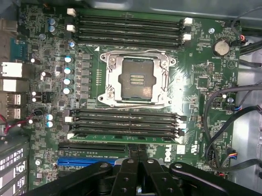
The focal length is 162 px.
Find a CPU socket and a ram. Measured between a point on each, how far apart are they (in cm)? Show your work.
CPU socket: pixel (137, 80), depth ≈ 21.9 cm
Ram: pixel (125, 137), depth ≈ 21.1 cm
Gap across the image ≈ 7.8 cm
Depth gap = 21.9 - 21.1 = 0.8 cm
Straight-line distance = √(gap across the image² + depth gap²) = √(7.8² + 0.8²) = 7.8 cm
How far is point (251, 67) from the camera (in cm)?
24.4
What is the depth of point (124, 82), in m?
0.218
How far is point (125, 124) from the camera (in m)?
0.223
